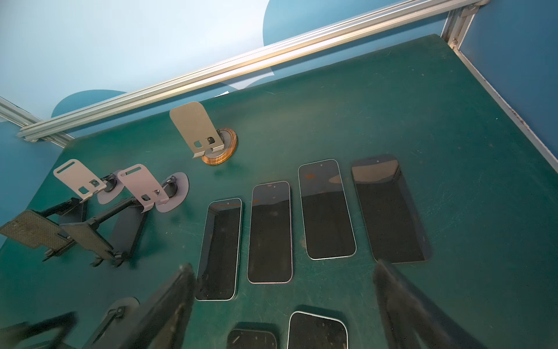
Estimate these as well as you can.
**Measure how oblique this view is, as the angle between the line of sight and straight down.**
~33°

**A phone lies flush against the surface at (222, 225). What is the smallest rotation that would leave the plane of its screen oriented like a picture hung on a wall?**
~89°

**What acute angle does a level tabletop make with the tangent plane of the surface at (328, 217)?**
~2°

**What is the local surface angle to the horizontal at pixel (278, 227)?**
~0°

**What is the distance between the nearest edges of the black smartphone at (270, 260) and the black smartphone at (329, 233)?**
~17 millimeters

